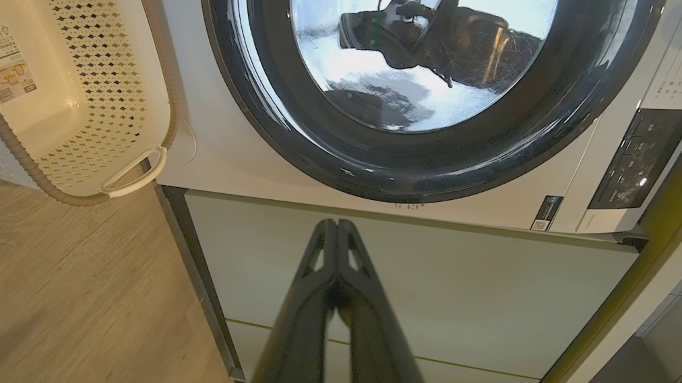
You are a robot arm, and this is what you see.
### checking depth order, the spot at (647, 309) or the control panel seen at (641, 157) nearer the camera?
That would be the control panel seen at (641, 157).

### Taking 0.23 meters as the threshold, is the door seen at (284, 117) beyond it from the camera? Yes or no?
Yes

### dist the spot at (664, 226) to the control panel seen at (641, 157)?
~0.132 meters

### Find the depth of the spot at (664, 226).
About 0.461 meters.

